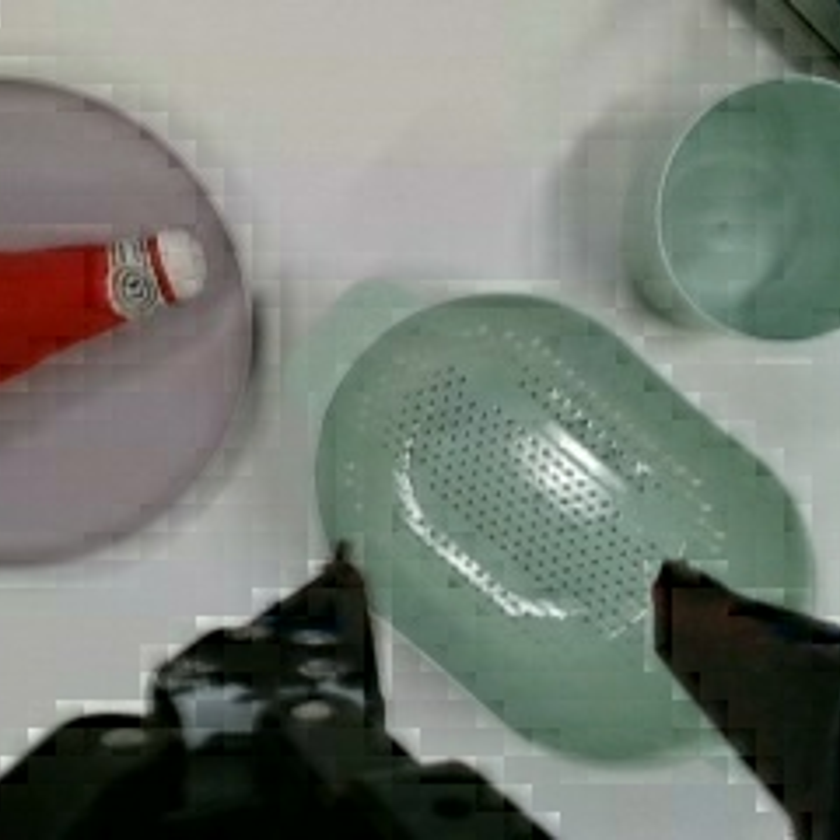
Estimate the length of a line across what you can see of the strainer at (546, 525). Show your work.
Real size ≈ 17.9 cm
Endpoints: (435, 656), (667, 385)
Size in the image = sqrt((667 - 435)^2 + (656 - 385)^2) = 357 px
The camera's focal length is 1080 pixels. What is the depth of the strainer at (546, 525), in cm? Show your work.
Depth = focal length * real size / size in the image = 1080 * 17.9 / 357 = 54.2 cm
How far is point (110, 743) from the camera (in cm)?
10.3
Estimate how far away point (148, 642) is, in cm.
57.1
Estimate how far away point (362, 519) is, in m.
0.55
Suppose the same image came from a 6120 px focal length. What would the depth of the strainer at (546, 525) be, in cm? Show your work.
Depth = focal length * real size / size in the image = 6120 * 17.9 / 357 = 306.9 cm
